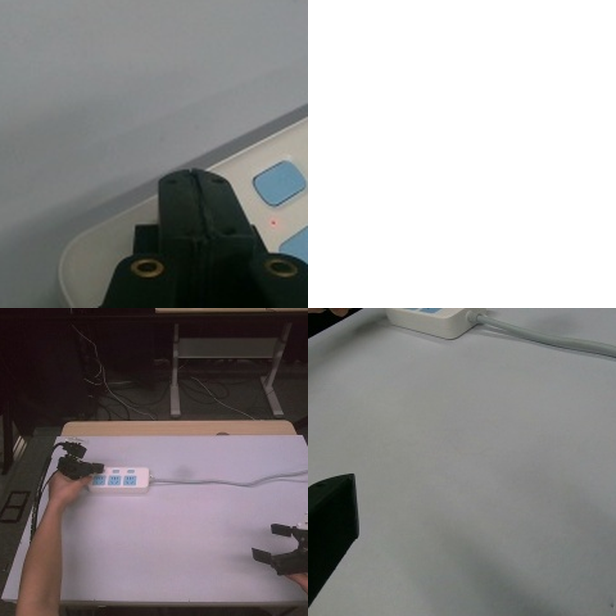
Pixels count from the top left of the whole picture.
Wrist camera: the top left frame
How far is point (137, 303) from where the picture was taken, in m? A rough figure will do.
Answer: 0.06 meters
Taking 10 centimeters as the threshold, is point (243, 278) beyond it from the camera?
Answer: no
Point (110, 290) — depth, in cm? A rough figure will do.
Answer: 7 centimeters
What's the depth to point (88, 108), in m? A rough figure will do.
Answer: 0.16 meters
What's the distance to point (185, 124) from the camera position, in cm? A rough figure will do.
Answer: 17 centimeters
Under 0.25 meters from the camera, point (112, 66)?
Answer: yes
